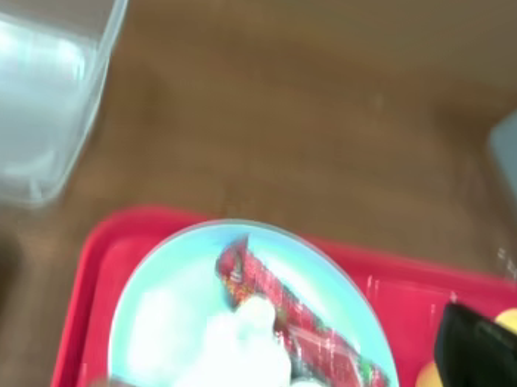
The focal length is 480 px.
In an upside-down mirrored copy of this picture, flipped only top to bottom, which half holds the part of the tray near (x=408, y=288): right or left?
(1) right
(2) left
(1) right
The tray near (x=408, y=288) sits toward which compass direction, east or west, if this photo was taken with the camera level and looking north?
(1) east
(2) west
(1) east
